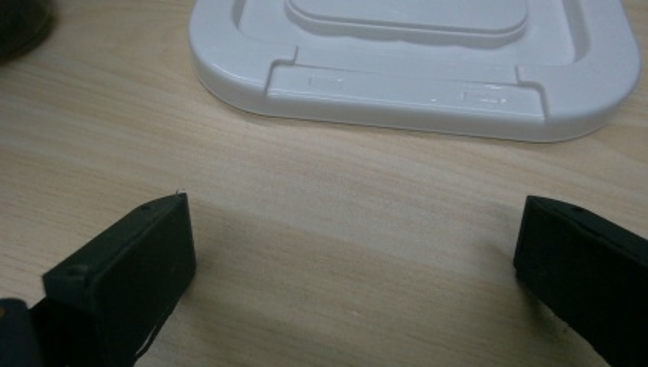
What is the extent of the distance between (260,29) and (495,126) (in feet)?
0.314

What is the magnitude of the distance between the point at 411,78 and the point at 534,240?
66 mm

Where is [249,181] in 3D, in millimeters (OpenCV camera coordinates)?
(-24, -1, 110)

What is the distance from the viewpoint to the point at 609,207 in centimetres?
10.5

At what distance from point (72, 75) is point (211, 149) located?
7.1cm

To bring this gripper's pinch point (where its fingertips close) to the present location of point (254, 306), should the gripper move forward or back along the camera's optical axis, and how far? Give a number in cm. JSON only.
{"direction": "back", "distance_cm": 2.1}

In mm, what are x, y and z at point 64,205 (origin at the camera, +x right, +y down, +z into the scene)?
(-83, 7, 106)

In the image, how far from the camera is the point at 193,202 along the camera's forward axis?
4.19 inches

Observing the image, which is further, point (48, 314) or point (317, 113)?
point (317, 113)

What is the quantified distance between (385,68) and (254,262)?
0.271 feet

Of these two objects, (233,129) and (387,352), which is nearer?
(387,352)

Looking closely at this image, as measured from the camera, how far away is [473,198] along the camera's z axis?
0.349 feet

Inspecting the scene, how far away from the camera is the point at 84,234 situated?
0.102m

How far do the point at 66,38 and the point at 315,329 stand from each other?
0.158m

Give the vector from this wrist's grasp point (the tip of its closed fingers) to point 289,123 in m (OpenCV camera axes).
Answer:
(-0.021, -0.028, 0.008)

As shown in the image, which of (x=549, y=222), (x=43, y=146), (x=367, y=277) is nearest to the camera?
(x=549, y=222)

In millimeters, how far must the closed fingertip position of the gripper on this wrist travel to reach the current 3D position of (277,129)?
37

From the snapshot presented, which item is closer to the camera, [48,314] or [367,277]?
[48,314]

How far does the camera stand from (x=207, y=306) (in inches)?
3.61

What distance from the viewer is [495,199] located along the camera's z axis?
0.106m

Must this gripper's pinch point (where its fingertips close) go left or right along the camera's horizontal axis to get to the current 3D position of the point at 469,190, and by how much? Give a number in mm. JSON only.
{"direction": "right", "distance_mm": 39}

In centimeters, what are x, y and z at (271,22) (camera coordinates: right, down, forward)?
(-2.1, -6.5, 13.4)

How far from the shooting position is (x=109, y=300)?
5.2 centimetres

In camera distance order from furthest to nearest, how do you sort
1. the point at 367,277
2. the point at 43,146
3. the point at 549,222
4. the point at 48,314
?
the point at 43,146, the point at 367,277, the point at 549,222, the point at 48,314

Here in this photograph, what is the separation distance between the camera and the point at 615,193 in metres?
0.107

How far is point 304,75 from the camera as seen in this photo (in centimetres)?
11.7

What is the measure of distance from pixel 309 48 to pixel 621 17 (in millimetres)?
121
